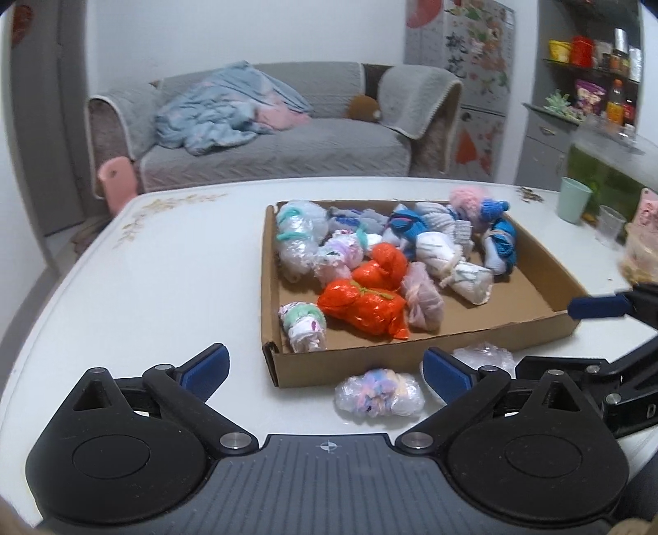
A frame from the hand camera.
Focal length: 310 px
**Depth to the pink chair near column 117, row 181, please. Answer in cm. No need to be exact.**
88 centimeters

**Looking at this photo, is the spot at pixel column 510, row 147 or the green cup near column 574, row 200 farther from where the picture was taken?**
the spot at pixel column 510, row 147

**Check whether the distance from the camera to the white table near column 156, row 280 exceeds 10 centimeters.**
yes

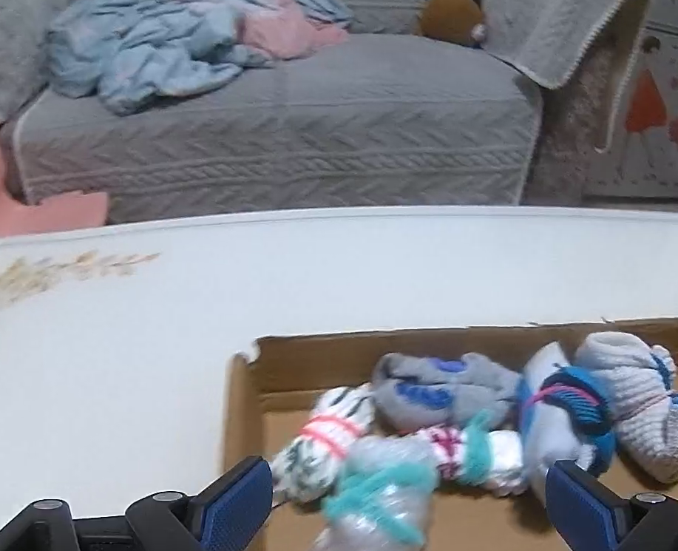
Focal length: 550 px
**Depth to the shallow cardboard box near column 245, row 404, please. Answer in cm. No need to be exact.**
25 centimeters

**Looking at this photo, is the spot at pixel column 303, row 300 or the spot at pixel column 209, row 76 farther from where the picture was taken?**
the spot at pixel column 209, row 76

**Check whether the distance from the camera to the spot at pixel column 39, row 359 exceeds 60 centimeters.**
no

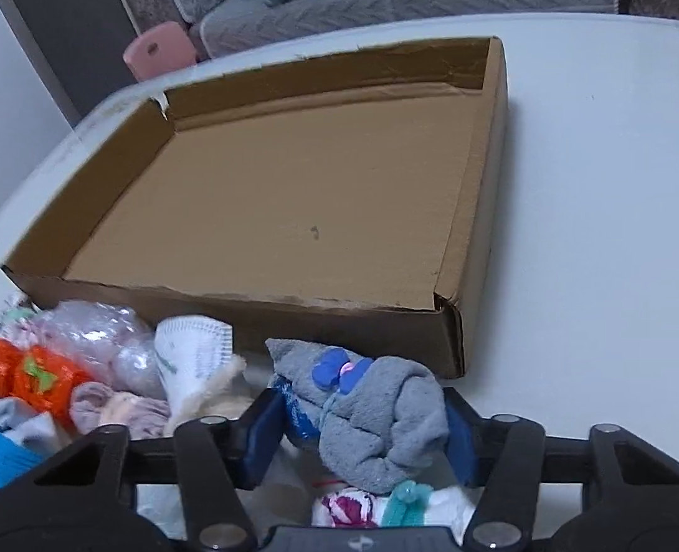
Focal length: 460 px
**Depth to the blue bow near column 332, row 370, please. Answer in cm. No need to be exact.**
14 centimeters

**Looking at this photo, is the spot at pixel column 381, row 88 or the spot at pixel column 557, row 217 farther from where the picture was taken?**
the spot at pixel column 381, row 88

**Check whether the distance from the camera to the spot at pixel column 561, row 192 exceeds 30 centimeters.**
no

